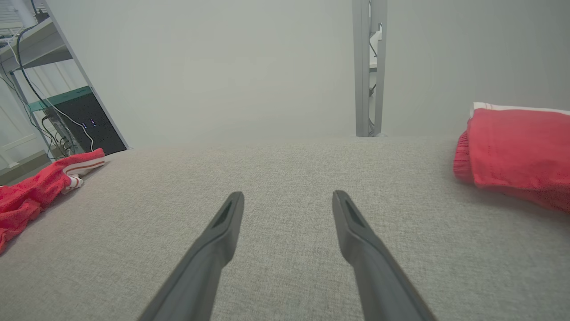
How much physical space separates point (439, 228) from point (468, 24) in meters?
0.51

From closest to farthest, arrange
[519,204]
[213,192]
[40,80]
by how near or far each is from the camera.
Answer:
[519,204]
[213,192]
[40,80]

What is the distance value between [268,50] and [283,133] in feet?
0.76

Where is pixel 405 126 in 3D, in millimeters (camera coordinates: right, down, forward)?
(324, -140, 581)

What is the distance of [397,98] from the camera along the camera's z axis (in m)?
0.55

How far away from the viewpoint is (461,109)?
51.1cm

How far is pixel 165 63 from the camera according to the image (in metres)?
0.68

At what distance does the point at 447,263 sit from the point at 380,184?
94 mm

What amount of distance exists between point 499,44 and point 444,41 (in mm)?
105

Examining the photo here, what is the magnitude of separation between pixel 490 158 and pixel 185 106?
810 millimetres

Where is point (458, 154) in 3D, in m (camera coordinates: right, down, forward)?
(0.154, -0.021, 0.189)

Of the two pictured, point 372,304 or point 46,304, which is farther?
point 46,304

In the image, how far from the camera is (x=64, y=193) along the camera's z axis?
1.134ft

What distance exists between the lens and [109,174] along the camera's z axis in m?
0.39

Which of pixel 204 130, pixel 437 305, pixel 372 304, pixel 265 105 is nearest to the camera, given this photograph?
pixel 372 304

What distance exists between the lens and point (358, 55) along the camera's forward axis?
0.52 m

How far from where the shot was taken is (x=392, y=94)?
549 mm

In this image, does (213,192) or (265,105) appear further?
(265,105)

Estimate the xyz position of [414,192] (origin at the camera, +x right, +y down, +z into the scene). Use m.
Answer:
(0.118, 0.013, 0.196)

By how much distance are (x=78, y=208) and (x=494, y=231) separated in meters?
0.45

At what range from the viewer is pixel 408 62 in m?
0.50

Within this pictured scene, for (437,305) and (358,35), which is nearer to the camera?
(437,305)

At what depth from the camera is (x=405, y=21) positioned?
458 millimetres
